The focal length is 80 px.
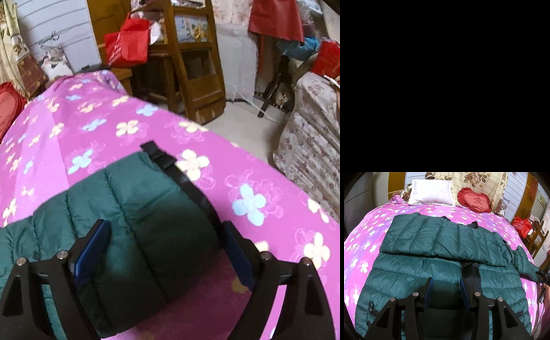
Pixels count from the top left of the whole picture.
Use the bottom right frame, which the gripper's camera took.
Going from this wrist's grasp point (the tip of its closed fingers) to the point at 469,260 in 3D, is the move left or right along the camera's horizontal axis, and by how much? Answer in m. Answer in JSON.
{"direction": "right", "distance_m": 0.050}

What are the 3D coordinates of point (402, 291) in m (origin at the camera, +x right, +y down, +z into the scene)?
(-0.075, 0.055, 0.110)

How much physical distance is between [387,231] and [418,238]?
106 mm

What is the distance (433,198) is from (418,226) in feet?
1.779

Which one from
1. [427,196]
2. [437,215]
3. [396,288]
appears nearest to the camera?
[396,288]

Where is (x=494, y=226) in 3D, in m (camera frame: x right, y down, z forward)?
(0.352, -0.236, 0.475)

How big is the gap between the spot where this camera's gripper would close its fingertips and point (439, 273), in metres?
0.022

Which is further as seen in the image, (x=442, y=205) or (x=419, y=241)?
(x=442, y=205)

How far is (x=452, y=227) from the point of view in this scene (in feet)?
0.667

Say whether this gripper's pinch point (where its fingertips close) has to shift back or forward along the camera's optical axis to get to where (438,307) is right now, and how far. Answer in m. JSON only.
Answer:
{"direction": "back", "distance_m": 0.026}

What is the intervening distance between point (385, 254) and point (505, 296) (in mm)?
300

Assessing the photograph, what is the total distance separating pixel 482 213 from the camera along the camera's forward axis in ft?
2.293

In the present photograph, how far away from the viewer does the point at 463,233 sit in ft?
0.651

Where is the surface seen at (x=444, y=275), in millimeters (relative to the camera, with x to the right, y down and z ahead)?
(-6, 31, 144)

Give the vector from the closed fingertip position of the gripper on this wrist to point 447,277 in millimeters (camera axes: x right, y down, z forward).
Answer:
(2, 0, 13)

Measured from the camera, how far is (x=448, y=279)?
0.464ft

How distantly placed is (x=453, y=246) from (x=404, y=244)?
0.105m

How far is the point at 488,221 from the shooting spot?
1.717ft

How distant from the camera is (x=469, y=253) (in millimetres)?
162

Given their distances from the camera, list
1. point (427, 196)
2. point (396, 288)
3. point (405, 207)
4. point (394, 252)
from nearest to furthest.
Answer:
point (396, 288)
point (394, 252)
point (405, 207)
point (427, 196)

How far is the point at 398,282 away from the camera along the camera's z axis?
11.6 centimetres

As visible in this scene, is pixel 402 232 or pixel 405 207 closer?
pixel 402 232

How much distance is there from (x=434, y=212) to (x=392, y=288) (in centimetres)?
43.9

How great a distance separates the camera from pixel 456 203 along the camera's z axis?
732mm

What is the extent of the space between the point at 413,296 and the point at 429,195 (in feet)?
2.349

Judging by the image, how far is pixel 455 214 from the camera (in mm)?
441

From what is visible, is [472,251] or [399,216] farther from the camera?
[399,216]
